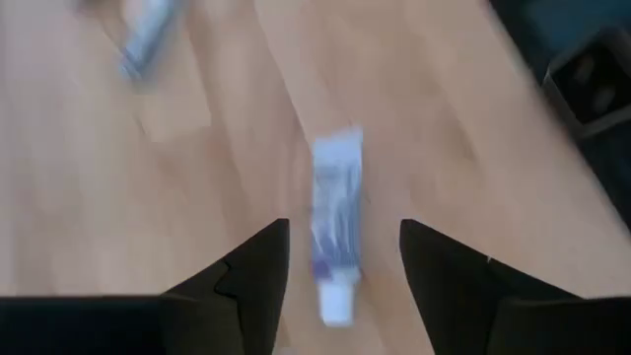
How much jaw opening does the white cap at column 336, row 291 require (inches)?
0.7 in
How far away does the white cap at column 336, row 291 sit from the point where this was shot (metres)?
0.160 m
